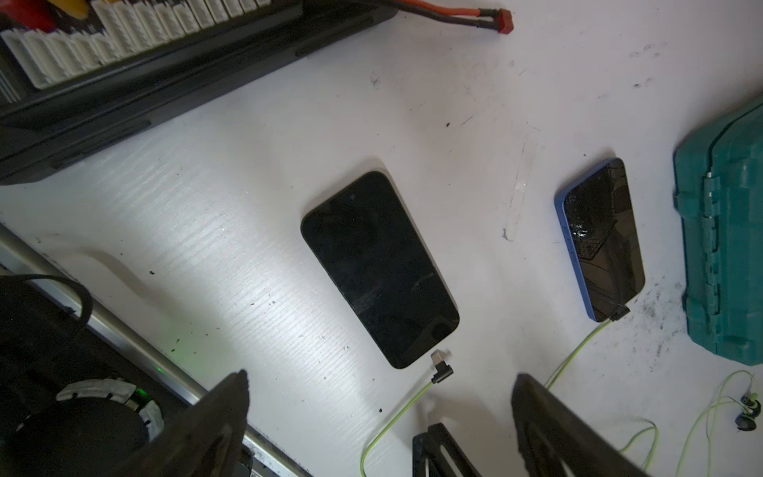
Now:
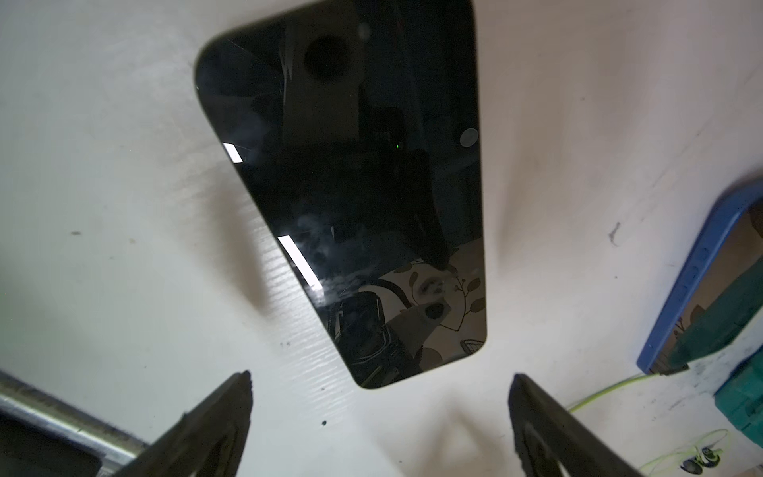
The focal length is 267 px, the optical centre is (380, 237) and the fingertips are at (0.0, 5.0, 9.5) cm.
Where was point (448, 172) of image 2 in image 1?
[397, 228]
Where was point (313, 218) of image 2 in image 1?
[348, 267]
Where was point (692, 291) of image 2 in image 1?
[576, 253]
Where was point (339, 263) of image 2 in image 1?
[364, 287]
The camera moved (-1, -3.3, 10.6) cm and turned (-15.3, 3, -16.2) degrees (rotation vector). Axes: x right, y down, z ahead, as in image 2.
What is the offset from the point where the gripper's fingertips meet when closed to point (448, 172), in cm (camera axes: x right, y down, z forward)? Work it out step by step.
In image 1: (397, 228)
Lens distortion: small
Without the rotation = (397, 228) rotated by (15.3, -3, 16.2) degrees = (396, 159)
Parallax in x = 396 - 448 = -52 px
Pixels from centre = 396 - 380 = 16 px
Depth = (focal length * move right - pixels from centre * move ahead) / parallax = (267 * (-1) - 16 * 10.6) / (-52) = (-267 - 169.6) / (-52) = -436.6 / (-52) = 8.4 cm
Right of the camera ≈ 2.1 cm
Down from the camera ≈ -1.9 cm
From the fingertips = (right, down, depth) - fingertips = (2.1, -1.9, 8.4) - (0.0, 5.0, 9.5) = (2.1, -6.9, -1.1) cm
Is that point where the fingertips would close? no
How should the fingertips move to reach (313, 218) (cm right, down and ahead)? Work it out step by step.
In image 1: (348, 267)
Lens distortion: small, but non-square pixels can throw off triangulation
Depth ≈ 9.3 cm
Right of the camera = (x - centre x) * depth / focal length = (313 - 380) * 9.3 / 267 = -2.3 cm
Down from the camera = (y - centre y) * depth / focal length = (218 - 237) * 9.3 / 267 = -0.7 cm
From the fingertips = (right, down, depth) - fingertips = (-2.3, -0.7, 9.3) - (0.0, 5.0, 9.5) = (-2.3, -5.7, -0.2) cm
Is that point where the fingertips would close? no
